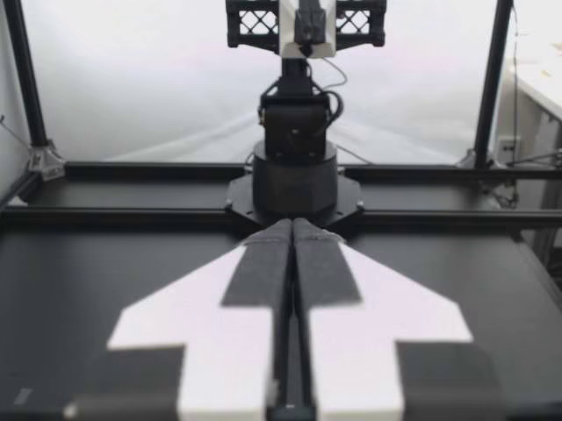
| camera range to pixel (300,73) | 67.9 centimetres |
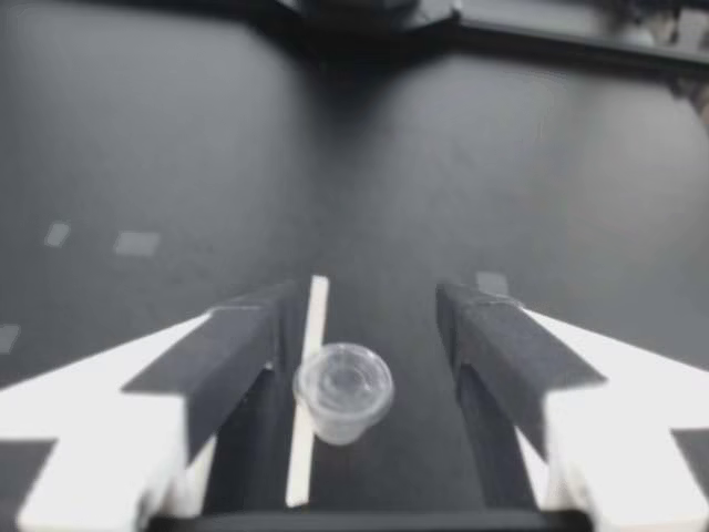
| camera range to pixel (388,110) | 55.6 centimetres |
